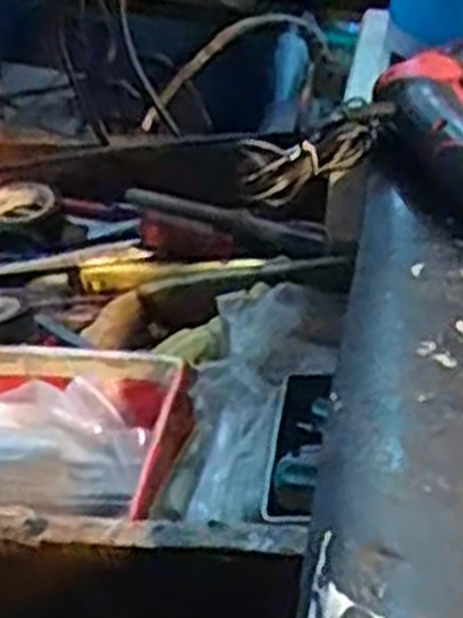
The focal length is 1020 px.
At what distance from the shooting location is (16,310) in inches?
25.27

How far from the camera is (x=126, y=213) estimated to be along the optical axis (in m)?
0.751

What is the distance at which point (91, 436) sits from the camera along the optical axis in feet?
1.771

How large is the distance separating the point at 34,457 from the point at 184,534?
11.2cm

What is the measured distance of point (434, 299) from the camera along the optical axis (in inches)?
18.19

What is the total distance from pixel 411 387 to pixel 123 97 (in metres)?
0.442

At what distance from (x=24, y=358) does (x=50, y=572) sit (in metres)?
0.148

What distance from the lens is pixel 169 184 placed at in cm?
73.9

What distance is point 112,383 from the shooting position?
57.1 cm

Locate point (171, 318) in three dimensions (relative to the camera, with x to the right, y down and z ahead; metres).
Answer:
(-0.039, 0.006, 0.683)

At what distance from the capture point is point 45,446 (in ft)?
1.746

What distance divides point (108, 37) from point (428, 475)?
476 mm

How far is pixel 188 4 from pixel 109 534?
1.437 ft

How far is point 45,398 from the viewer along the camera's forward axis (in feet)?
1.839

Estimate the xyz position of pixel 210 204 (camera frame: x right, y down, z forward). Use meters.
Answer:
(-0.014, -0.074, 0.720)

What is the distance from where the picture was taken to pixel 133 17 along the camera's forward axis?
0.740 m

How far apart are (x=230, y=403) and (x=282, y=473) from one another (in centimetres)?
6.8

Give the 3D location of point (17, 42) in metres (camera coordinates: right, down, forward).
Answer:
(-0.161, -0.202, 0.789)
